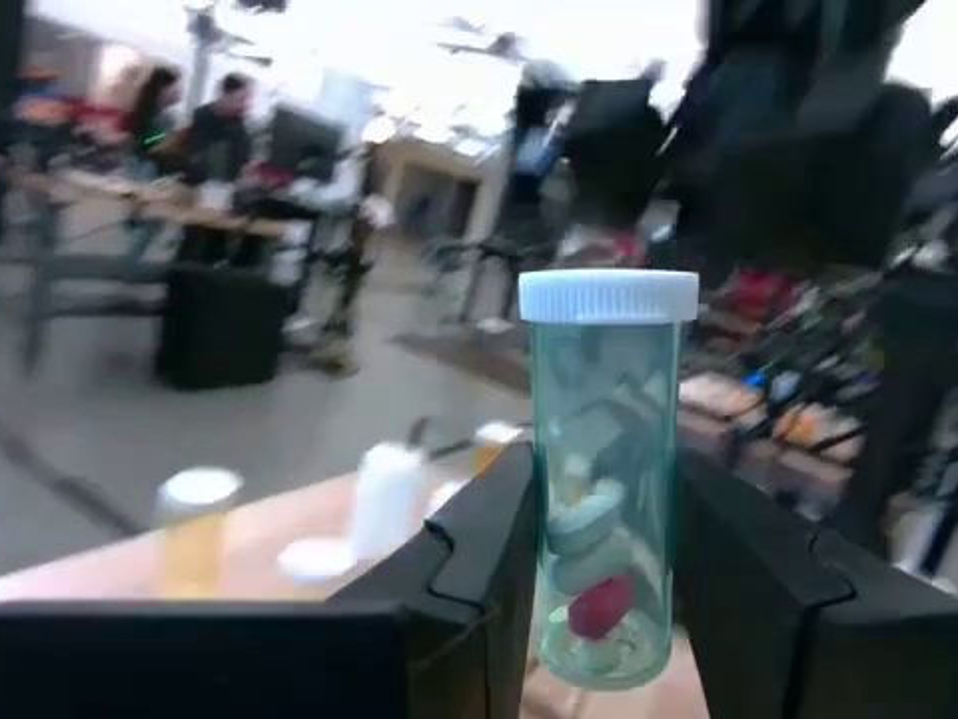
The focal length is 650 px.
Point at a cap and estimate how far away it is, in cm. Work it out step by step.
Position in the image: (563, 296)
Opposite edges: (519, 297), (697, 297)
Size in the image = 697 − 519 = 178 px
Actual size ≈ 2.5 cm
Distance from the camera = focal length × actual size ÷ size in the image = 650 × 2.5 ÷ 178 = 9.1 cm
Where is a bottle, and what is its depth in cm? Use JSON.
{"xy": [609, 316], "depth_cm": 8.9}
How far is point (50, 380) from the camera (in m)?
2.741
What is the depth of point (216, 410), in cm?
294.7
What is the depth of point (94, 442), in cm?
236.6
